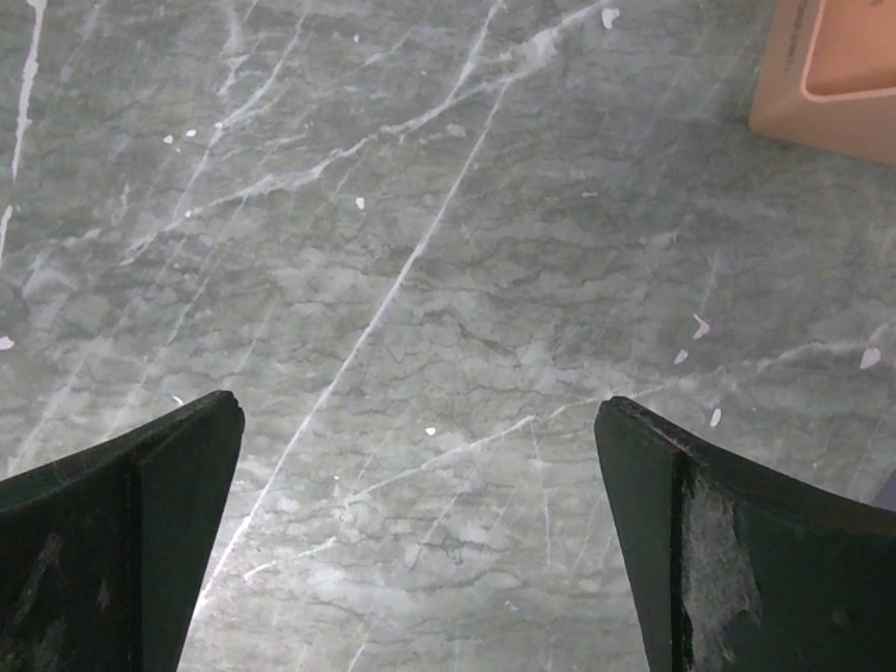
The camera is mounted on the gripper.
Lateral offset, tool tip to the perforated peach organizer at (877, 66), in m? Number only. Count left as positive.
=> -0.201
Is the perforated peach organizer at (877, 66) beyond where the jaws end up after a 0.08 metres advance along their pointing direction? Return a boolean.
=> true
